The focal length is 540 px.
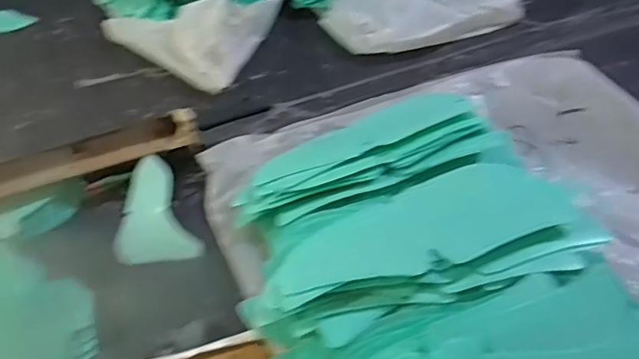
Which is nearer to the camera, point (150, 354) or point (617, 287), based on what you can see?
point (617, 287)

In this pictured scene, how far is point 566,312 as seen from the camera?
389mm

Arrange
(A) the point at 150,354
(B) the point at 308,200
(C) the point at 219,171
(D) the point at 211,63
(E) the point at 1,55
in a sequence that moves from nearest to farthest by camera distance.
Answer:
1. (A) the point at 150,354
2. (B) the point at 308,200
3. (C) the point at 219,171
4. (D) the point at 211,63
5. (E) the point at 1,55

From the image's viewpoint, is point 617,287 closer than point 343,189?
Yes

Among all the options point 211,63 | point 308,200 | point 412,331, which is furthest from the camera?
point 211,63

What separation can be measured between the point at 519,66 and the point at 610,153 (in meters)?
0.156

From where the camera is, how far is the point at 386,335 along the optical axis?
398 mm

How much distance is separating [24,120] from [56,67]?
0.355 feet

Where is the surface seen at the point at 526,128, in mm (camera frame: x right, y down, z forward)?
(233, -57, 607)

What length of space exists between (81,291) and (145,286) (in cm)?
5.7

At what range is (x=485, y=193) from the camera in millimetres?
465

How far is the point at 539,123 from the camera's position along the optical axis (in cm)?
60.2

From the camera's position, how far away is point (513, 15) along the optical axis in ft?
2.587

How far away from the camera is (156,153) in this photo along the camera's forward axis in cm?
57.6

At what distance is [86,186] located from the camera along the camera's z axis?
59.1 centimetres

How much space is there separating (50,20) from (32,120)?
9.91 inches

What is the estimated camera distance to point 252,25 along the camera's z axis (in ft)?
2.487

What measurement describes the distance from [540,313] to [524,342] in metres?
0.029

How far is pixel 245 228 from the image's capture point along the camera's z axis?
518mm

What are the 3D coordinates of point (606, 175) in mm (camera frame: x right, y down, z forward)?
(294, -4, 555)

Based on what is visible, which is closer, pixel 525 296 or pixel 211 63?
pixel 525 296

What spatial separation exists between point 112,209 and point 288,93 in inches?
10.29

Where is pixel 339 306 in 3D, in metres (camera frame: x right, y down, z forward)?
(0.015, 0.097, 0.414)
